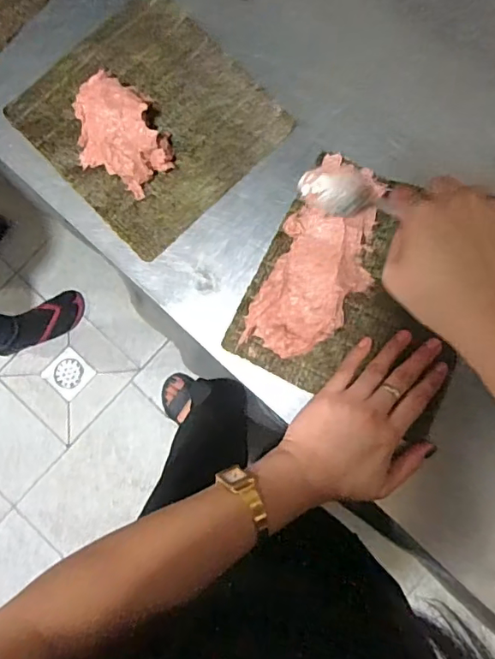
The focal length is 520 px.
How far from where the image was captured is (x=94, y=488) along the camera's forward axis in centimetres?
122.4

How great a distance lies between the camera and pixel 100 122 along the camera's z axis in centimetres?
44.6

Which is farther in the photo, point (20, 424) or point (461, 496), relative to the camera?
point (20, 424)

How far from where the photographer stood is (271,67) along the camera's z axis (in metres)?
0.481

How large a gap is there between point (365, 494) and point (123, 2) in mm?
496

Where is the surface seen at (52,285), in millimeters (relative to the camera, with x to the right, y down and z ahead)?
(-483, -111, 1272)

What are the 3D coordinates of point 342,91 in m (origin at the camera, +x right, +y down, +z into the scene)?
(0.089, -0.227, 0.489)

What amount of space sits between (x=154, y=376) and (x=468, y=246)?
1.035 m

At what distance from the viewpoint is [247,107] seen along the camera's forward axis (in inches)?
18.69

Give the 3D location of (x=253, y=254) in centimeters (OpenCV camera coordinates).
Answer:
(0.5, -6.8, 46.5)

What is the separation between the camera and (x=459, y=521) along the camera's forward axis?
0.485 metres

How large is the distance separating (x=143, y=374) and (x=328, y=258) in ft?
2.917

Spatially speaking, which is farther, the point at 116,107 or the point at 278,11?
the point at 278,11

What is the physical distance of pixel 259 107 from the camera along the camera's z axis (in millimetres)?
473

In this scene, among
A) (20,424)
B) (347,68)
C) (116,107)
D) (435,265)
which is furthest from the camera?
(20,424)

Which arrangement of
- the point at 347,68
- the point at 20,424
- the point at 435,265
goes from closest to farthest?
the point at 435,265 → the point at 347,68 → the point at 20,424

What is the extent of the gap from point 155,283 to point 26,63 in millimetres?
248

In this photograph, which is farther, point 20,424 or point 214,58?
point 20,424

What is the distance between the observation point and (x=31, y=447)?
1235mm

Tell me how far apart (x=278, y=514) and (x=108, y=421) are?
922 millimetres

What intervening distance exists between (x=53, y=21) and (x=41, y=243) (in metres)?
0.884

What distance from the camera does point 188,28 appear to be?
1.587 feet

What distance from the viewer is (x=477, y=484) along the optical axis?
483mm
